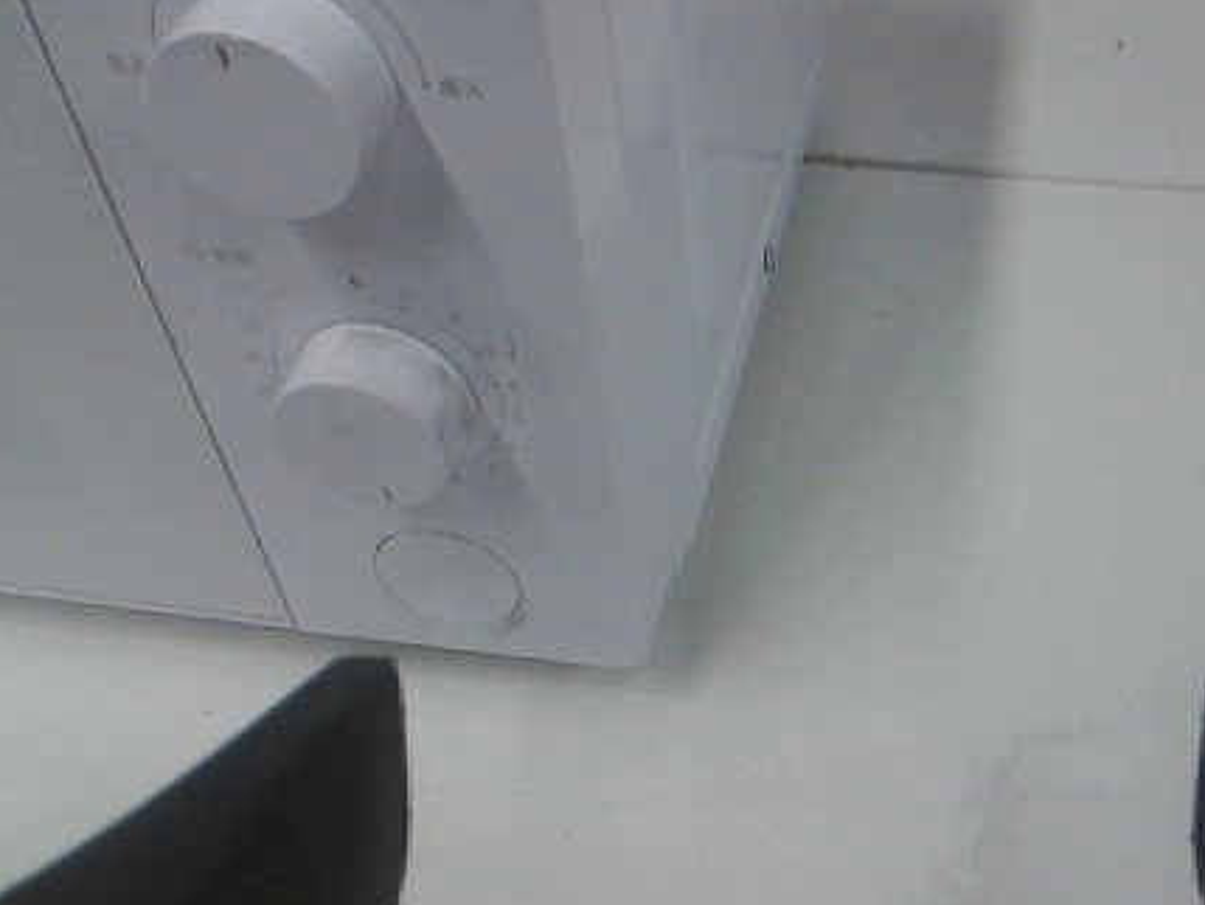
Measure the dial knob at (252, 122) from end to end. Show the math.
True span ≈ 4.0 cm
Edge pixels: (206, 187), (338, 5)
Span in the image = √((338 - 206)² + (187 - 5)²) = 225 px
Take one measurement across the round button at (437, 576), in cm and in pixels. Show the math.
True span ≈ 3.6 cm
Edge pixels: (374, 560), (521, 597)
Span in the image = √((521 - 374)² + (597 - 560)²) = 152 px
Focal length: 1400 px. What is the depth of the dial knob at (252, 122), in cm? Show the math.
Depth = focal length · true span / span in the image = 1400 · 4.0 / 225 = 24.9 cm
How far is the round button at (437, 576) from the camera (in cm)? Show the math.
Depth = focal length · true span / span in the image = 1400 · 3.6 / 152 = 33.2 cm
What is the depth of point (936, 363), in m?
0.45
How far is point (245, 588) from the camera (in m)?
0.35
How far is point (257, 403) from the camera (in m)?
0.30
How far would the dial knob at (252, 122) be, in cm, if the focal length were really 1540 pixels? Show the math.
Depth = focal length · true span / span in the image = 1540 · 4.0 / 225 = 27.4 cm
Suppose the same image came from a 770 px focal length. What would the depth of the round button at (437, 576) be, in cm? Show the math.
Depth = focal length · true span / span in the image = 770 · 3.6 / 152 = 18.2 cm
